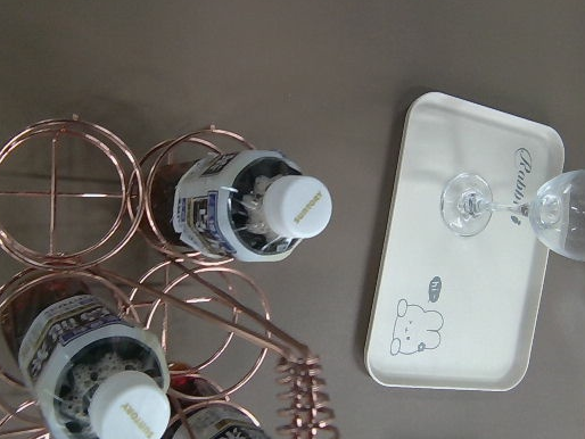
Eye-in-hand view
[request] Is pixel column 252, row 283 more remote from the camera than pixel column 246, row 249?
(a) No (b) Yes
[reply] (b) Yes
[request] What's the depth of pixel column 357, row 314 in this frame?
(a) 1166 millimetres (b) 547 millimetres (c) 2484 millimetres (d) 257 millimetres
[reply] (b) 547 millimetres
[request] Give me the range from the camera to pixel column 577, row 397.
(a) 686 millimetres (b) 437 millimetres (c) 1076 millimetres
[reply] (a) 686 millimetres
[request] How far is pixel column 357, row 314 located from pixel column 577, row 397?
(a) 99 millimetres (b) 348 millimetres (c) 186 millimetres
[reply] (b) 348 millimetres
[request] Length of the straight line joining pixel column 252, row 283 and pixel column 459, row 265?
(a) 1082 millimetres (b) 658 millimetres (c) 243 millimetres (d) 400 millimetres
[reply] (c) 243 millimetres
